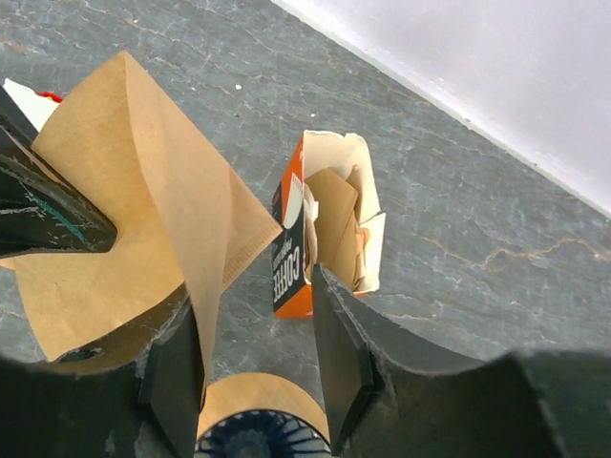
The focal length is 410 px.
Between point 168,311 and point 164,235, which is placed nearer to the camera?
point 168,311

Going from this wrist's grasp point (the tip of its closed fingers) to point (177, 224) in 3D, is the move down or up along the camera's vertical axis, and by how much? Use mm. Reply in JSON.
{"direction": "up", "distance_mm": 19}

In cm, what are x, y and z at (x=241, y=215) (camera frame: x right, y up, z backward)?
(-2.6, 0.6, -16.6)

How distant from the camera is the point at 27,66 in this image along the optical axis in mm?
444

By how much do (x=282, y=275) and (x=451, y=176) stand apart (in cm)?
27.7

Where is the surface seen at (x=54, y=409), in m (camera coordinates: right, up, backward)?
(-0.027, -0.020, -0.042)

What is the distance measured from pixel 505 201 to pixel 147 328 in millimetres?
537

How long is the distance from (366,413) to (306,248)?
246mm

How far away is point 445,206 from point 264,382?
0.327m

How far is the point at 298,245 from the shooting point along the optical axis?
331mm

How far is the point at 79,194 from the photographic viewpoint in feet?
0.449

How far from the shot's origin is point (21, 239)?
0.135m

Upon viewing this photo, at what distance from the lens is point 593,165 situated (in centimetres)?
55.5

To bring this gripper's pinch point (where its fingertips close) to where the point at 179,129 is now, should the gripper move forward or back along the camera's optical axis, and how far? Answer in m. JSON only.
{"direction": "back", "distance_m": 0.019}

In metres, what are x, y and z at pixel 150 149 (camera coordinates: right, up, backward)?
(-0.044, 0.023, -0.114)

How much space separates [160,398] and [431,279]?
43.7 cm

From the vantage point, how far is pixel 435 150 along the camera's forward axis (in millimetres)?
542

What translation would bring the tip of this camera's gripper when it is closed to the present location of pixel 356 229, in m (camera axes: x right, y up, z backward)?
(0.057, 0.017, -0.200)

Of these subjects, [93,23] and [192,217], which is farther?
[93,23]

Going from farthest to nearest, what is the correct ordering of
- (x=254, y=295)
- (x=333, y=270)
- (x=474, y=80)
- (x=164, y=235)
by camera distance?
(x=474, y=80)
(x=254, y=295)
(x=333, y=270)
(x=164, y=235)

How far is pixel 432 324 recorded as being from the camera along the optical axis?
457 mm

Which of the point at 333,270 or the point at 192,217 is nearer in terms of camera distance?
the point at 192,217

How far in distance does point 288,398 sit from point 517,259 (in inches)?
13.99

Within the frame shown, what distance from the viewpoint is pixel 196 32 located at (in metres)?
0.516

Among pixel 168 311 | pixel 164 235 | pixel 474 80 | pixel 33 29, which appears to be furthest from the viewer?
pixel 474 80

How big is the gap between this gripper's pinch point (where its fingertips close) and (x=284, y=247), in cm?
22.8

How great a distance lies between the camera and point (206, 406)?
276mm
